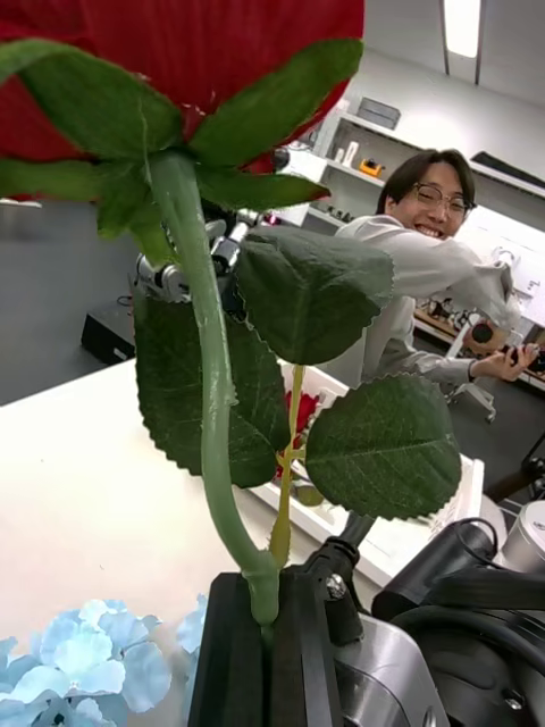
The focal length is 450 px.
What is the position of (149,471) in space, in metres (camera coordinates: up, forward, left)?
(-0.141, 0.579, 0.157)

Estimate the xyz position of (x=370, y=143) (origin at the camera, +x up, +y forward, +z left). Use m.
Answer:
(2.558, 5.133, -1.168)

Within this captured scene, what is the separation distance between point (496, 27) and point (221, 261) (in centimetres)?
394.7

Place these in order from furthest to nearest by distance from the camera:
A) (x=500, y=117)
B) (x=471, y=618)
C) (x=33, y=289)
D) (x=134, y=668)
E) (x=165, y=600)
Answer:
(x=500, y=117)
(x=33, y=289)
(x=165, y=600)
(x=134, y=668)
(x=471, y=618)

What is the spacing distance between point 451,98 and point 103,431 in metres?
5.601

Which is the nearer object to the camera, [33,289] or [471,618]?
[471,618]

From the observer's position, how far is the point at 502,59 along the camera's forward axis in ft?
14.174

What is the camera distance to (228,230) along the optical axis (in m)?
2.103

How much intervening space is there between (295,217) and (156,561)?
2592mm

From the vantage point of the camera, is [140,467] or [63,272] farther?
[63,272]

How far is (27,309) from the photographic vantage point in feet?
7.990

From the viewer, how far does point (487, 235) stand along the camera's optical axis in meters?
2.371

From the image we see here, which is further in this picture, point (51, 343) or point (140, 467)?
point (51, 343)

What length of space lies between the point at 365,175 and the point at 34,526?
5.382 metres

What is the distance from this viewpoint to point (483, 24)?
12.383 ft

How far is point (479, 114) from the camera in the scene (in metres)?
4.756

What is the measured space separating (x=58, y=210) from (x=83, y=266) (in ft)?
4.683

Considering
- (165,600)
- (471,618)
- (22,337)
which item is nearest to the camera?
(471,618)

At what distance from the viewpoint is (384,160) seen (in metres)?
5.125

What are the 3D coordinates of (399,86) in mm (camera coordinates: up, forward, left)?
(3094, 4917, -1439)

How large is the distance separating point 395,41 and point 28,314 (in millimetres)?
4714

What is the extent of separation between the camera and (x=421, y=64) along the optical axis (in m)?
4.844

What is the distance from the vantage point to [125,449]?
59.8 centimetres
